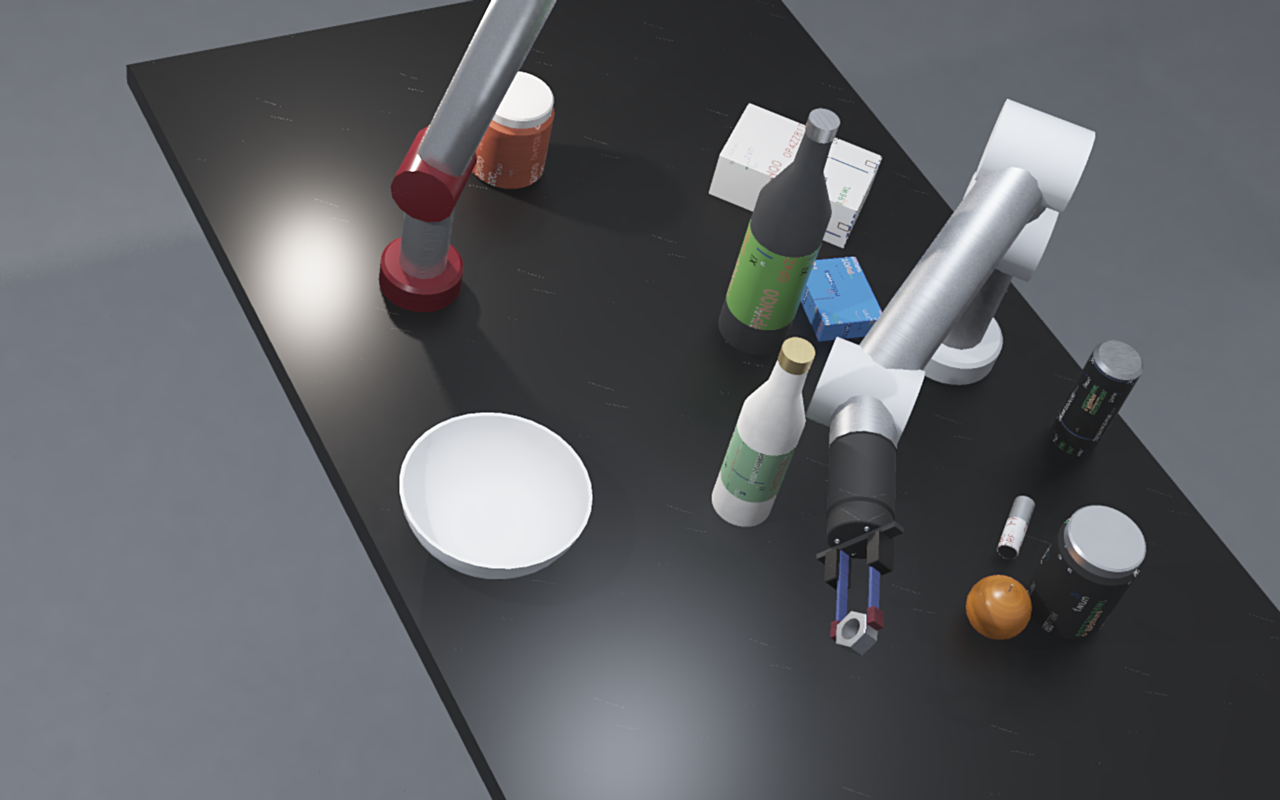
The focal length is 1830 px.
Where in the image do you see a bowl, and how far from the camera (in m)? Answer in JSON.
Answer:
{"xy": [494, 495], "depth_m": 1.764}

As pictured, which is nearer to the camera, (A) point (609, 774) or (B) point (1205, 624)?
(A) point (609, 774)

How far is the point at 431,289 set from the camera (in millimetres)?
1880

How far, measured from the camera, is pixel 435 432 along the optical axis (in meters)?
1.724

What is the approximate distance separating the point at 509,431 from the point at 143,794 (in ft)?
3.091

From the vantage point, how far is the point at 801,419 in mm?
1703

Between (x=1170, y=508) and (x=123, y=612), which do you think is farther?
(x=123, y=612)

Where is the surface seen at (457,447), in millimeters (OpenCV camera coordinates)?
(-174, 45, 1752)

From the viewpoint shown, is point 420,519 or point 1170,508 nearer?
point 420,519

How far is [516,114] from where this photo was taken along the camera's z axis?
1967mm

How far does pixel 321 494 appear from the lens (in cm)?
273.1

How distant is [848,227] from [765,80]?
0.286 m

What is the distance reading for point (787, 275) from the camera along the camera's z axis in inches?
73.18

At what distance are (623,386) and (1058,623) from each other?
1.620 feet

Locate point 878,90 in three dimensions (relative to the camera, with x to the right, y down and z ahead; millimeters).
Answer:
(466, -604, 3582)

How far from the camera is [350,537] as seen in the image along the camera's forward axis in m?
2.692

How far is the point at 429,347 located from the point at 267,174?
292 mm

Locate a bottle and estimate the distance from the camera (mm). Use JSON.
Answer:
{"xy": [781, 245], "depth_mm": 1828}

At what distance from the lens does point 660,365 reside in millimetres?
1917
